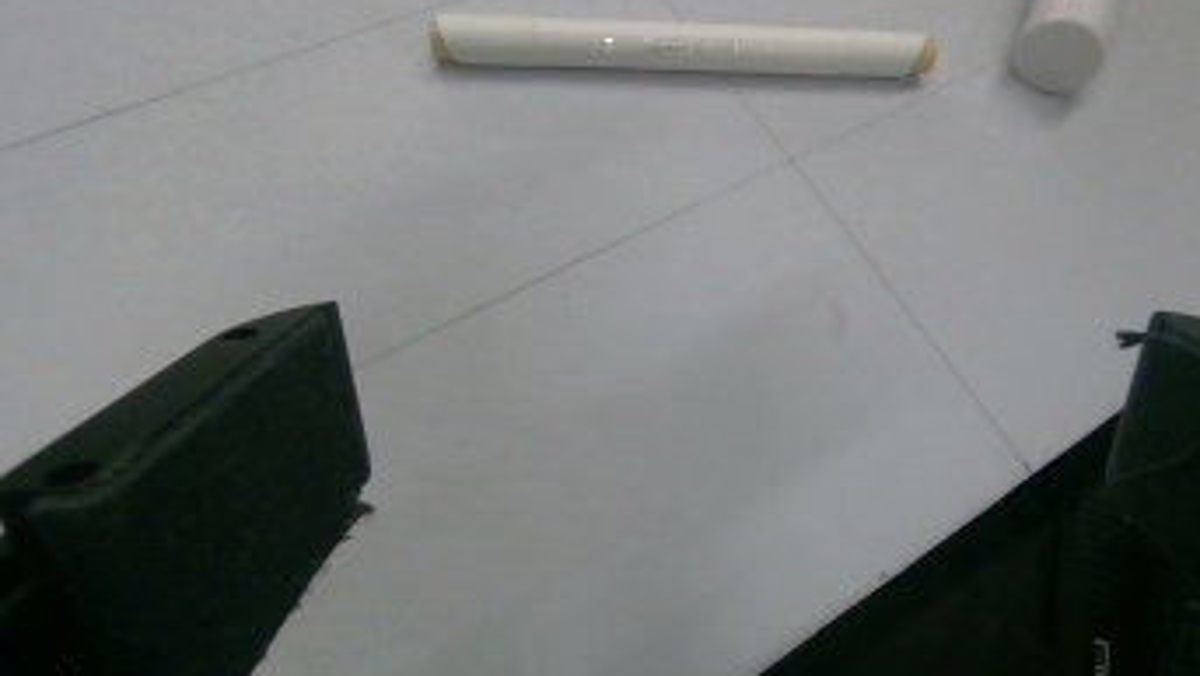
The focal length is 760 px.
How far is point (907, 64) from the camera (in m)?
0.228
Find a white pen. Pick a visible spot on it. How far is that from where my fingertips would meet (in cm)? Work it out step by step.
Where the fingertips would meet: at (719, 370), depth ~ 10.8 cm
White pen: at (477, 40), depth ~ 20.8 cm
Forward = object depth - fingertip depth = 20.8 - 10.8 = 10.0 cm
Right of the fingertips ~ -6.2 cm
Down from the fingertips ~ -9.5 cm
Total distance = sqrt(forward**2 + right**2 + down**2) = sqrt(10.0**2 + (-6.2)**2 + (-9.5)**2) = 15.1 cm
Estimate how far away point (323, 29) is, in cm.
20.9
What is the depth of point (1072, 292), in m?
0.214
